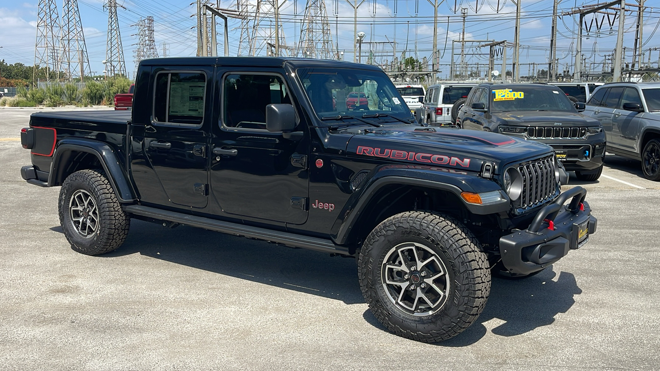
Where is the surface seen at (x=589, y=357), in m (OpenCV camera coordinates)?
(1.69, 1.12, 3.89)

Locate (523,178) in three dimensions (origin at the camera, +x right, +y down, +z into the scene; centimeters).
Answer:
(137, -5, 421)

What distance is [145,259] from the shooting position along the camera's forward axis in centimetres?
608

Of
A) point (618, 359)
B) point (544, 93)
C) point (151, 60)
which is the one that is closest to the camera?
point (618, 359)

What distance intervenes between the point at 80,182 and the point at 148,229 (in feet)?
5.02

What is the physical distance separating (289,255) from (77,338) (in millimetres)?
2541

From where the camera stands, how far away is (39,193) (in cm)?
970

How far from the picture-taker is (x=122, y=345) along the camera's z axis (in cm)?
403

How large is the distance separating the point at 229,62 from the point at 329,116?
1083 mm

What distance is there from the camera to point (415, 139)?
437cm

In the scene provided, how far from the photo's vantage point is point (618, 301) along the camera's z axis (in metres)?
4.92

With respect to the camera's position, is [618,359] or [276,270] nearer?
[618,359]

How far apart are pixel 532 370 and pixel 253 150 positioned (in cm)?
267

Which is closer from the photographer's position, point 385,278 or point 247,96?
point 385,278

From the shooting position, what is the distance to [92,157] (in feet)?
21.0

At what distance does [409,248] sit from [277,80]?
1823 millimetres

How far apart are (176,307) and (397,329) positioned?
1.80m

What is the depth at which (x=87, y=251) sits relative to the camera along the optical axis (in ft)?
20.0

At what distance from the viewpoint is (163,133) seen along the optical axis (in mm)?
5488

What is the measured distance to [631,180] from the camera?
1119 centimetres

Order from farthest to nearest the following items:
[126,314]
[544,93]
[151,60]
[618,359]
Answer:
[544,93] > [151,60] > [126,314] > [618,359]

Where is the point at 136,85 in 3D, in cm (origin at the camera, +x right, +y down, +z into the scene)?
(-187, -96, 568)

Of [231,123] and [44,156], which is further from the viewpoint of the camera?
[44,156]
